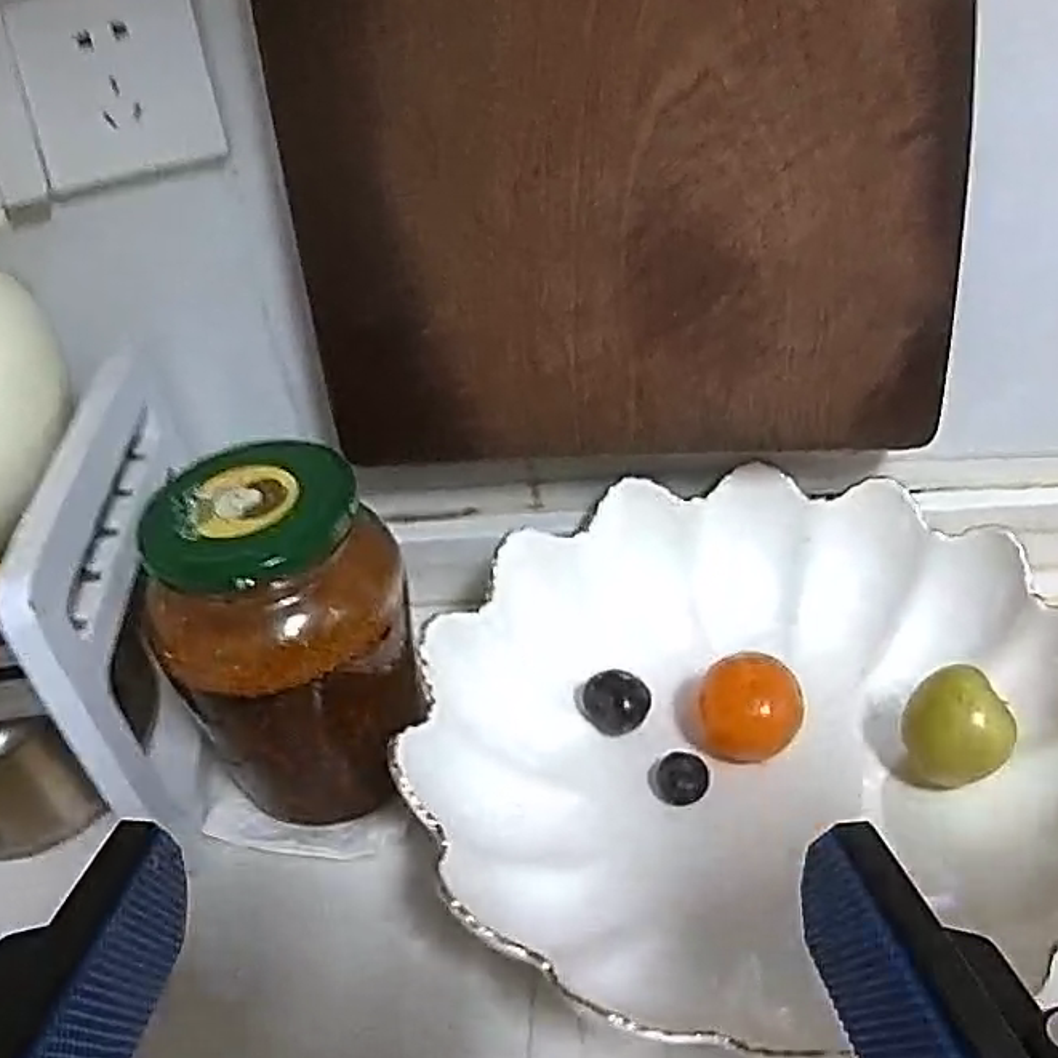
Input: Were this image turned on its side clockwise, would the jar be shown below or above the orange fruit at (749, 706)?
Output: Above.
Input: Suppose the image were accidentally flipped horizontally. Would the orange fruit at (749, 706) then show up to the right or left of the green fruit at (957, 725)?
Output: Right.
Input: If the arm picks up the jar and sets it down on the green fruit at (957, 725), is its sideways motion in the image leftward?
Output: No.
